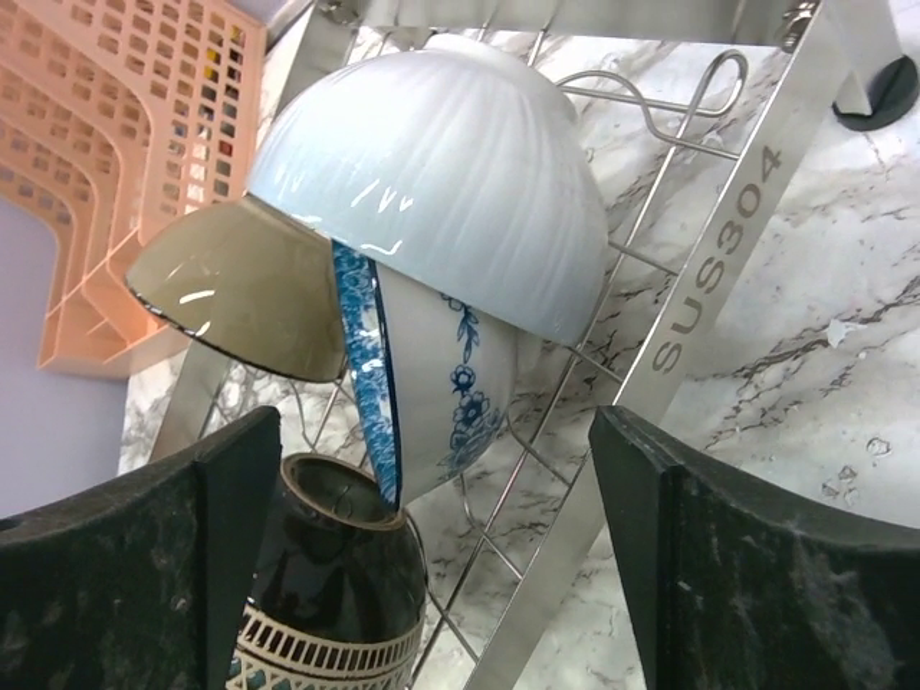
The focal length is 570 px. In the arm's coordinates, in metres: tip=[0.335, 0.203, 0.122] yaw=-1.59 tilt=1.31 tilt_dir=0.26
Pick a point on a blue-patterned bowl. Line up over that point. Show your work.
Blue-patterned bowl: pixel (397, 348)
Going straight down, the gripper lands at: (638, 450)
Offset right in the image ≈ 0.008 m, ignoring height (the point only appears left of the landing spot because of the viewpoint)
Offset up in the image ≈ 0.013 m
Image right, in the arm's axes = (cos(yaw), sin(yaw)) = (cos(-1.59), sin(-1.59)) = (-0.019, -1.000)
Image up, in the arm's axes = (-sin(yaw), cos(yaw)) = (1.000, -0.019)
Move = offset right · image right + offset up · image up = 0.008 · (-0.019, -1.000) + 0.013 · (1.000, -0.019) = (0.013, -0.008) m
Target = tip + move = (0.335, 0.203) + (0.013, -0.008) = (0.348, 0.195) m
Distance to move = √(0.013² + (-0.008)²) = 0.015 m
Lined up to begin with (within 0.02 m)? 0.015 < 0.02, so yes
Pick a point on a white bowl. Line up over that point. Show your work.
White bowl: pixel (436, 158)
Going straight down, the gripper lands at: (638, 450)
Offset right in the image ≈ 0.024 m, ignoring height (the point only appears left of the landing spot because of the viewpoint)
Offset up in the image ≈ 0.056 m
Image right, in the arm's axes = (cos(yaw), sin(yaw)) = (cos(-1.59), sin(-1.59)) = (-0.019, -1.000)
Image up, in the arm's axes = (-sin(yaw), cos(yaw)) = (1.000, -0.019)
Move = offset right · image right + offset up · image up = 0.024 · (-0.019, -1.000) + 0.056 · (1.000, -0.019) = (0.056, -0.025) m
Target = tip + move = (0.335, 0.203) + (0.056, -0.025) = (0.391, 0.178) m
Distance to move = √(0.056² + (-0.025)²) = 0.061 m
Lined up to begin with (within 0.02 m)? 0.061 ≥ 0.02, so no
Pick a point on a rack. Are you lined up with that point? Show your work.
Rack: pixel (820, 36)
Going straight down, the gripper lands at: (638, 450)
Offset right in the image ≈ 0.096 m
Offset up in the image ≈ 0.085 m
Image right, in the arm's axes = (cos(yaw), sin(yaw)) = (cos(-1.59), sin(-1.59)) = (-0.019, -1.000)
Image up, in the arm's axes = (-sin(yaw), cos(yaw)) = (1.000, -0.019)
Move = offset right · image right + offset up · image up = 0.096 · (-0.019, -1.000) + 0.085 · (1.000, -0.019) = (0.083, -0.098) m
Target = tip + move = (0.335, 0.203) + (0.083, -0.098) = (0.418, 0.105) m
Distance to move = √(0.083² + (-0.098)²) = 0.128 m
Lined up (within 0.02 m)? 0.128 ≥ 0.02, so no
